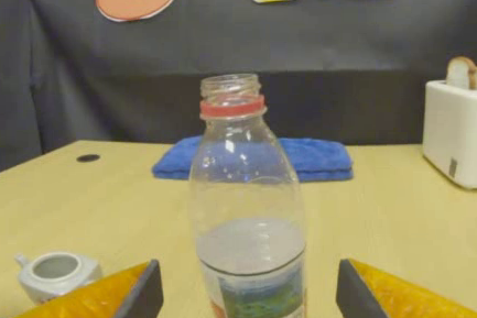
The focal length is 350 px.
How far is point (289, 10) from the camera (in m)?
0.741
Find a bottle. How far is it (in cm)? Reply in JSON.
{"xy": [245, 193], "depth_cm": 16.1}
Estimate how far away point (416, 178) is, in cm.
54.2
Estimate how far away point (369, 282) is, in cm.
12.0
